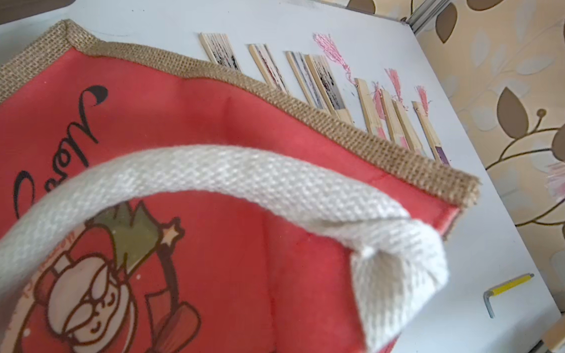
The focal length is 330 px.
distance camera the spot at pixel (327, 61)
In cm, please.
61.5 cm

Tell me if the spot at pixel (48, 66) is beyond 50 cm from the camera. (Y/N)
N

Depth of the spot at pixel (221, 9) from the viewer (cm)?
53.6 cm

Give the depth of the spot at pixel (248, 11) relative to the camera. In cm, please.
56.8 cm

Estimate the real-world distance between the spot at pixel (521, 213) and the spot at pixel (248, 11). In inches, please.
27.5 in

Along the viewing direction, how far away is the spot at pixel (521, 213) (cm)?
72.8 cm

